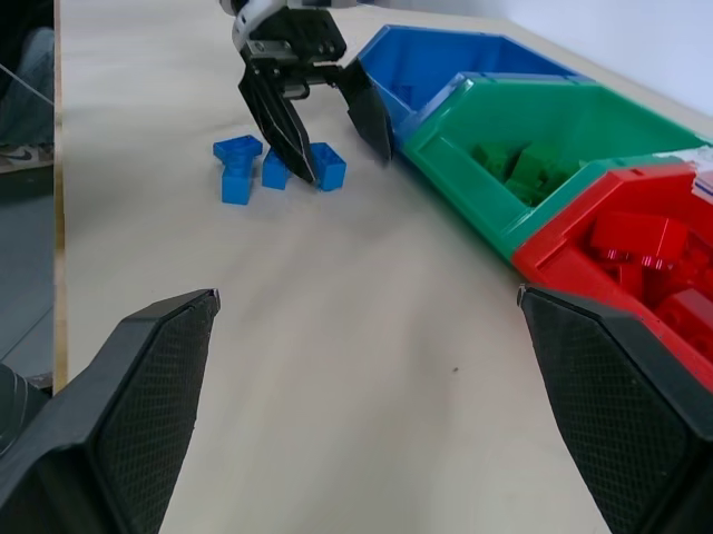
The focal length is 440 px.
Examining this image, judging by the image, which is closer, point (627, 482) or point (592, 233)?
point (627, 482)

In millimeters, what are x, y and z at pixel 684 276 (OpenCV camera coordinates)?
(168, 6, 219)

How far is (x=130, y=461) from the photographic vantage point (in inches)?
2.39

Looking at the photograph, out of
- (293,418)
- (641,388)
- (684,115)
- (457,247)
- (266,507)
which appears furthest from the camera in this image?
(684,115)

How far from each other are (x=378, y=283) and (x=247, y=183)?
9.9 cm

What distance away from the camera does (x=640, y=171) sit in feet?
0.756

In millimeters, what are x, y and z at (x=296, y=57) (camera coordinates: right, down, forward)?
(-34, -134, 284)

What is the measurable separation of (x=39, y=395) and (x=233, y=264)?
0.315m

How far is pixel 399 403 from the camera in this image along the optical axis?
0.613ft

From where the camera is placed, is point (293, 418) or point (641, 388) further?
point (293, 418)

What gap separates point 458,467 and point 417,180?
0.704ft

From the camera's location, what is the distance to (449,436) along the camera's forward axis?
0.587 feet

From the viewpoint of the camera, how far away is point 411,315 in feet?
0.745

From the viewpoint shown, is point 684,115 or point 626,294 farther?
point 684,115

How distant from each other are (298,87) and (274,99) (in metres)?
0.031

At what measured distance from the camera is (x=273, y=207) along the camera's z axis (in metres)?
0.275

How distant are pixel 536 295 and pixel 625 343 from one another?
2.8cm

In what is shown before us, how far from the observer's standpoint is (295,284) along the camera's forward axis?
23.0 cm

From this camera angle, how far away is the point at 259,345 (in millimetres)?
196

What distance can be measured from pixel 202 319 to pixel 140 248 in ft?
0.524

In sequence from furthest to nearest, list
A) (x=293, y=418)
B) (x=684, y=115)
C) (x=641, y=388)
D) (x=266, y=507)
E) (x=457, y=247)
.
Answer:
(x=684, y=115) > (x=457, y=247) > (x=293, y=418) > (x=266, y=507) > (x=641, y=388)

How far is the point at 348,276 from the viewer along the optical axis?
242 millimetres

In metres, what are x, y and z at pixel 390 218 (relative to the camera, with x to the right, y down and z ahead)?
(0.026, -0.030, 0.289)
